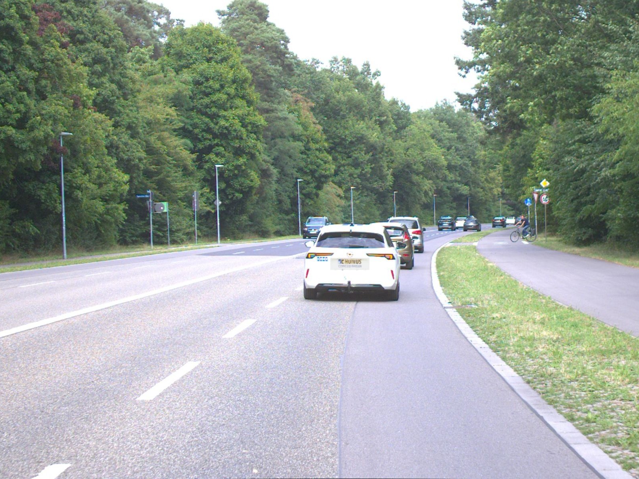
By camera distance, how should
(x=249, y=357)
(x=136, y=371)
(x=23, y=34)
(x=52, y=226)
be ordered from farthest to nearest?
(x=52, y=226) → (x=23, y=34) → (x=249, y=357) → (x=136, y=371)

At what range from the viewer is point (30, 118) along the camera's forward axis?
163ft

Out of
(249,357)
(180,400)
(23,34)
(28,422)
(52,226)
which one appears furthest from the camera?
(52,226)

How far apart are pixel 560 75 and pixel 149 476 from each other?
49.7 meters

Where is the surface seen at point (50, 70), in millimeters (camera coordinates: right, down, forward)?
(-10207, -6396, 52078)

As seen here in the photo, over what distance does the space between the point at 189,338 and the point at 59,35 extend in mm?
37964

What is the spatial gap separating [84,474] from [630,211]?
39.7m

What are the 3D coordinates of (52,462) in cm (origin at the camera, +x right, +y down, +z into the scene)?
(-163, 136, 840)

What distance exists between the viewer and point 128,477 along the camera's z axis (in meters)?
7.94

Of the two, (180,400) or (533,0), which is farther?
(533,0)

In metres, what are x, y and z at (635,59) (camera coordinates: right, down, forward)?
(10.82, -6.14, 46.75)

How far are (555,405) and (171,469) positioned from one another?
4.21 meters

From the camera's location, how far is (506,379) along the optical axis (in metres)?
13.2

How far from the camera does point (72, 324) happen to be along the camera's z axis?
63.5ft

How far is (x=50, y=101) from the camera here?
52170 mm

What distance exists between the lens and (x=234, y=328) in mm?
18743

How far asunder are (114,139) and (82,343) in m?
53.8

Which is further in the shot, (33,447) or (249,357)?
(249,357)

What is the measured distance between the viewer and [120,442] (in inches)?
359

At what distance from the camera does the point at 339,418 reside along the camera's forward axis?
34.0 ft

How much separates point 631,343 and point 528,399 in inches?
183

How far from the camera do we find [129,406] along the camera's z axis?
10864 millimetres

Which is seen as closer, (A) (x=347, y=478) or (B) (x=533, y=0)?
(A) (x=347, y=478)
